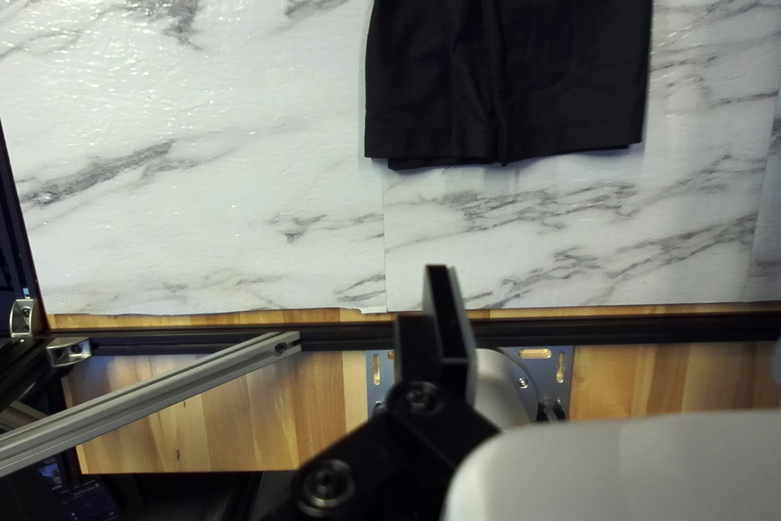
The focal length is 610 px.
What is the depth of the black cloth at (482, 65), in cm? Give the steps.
Physical span ≈ 21.0 cm
Opposite edges: (365, 65), (647, 65)
Span in pixels = 647 − 365 = 282 px
Distance = focal length × physical span / span in pixels = 610 × 21.0 / 282 = 45.4 cm
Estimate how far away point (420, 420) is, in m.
0.100
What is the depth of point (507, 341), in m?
0.543
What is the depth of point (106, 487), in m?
0.829
